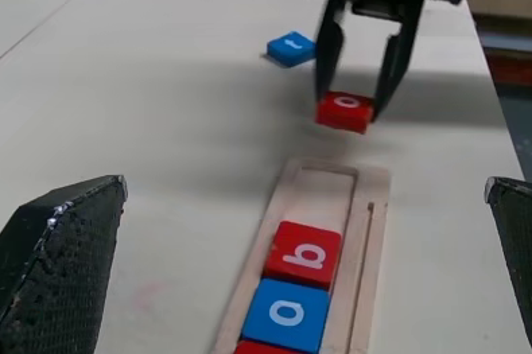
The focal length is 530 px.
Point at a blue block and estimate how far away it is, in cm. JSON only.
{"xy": [287, 315], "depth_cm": 22.8}
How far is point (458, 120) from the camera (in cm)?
36.9
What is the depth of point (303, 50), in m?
0.433
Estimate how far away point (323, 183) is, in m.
0.310
